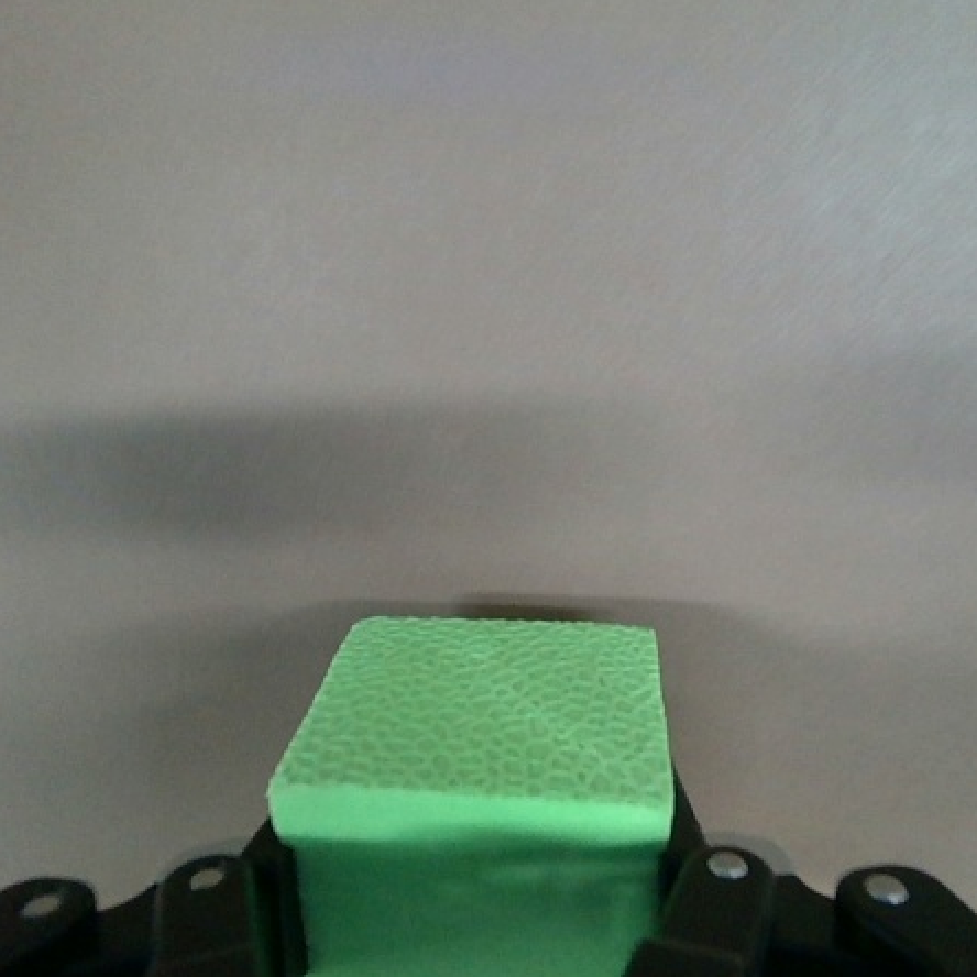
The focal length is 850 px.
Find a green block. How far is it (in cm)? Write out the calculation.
Location: (471, 795)
Opposite edges: (271, 808), (672, 808)
Size in the image = 672 - 271 = 401 px
True size ≈ 5.5 cm
Distance = focal length * true size / size in the image = 850 * 5.5 / 401 = 11.7 cm
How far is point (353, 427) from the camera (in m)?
0.196
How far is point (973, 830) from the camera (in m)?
0.198
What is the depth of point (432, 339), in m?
0.191
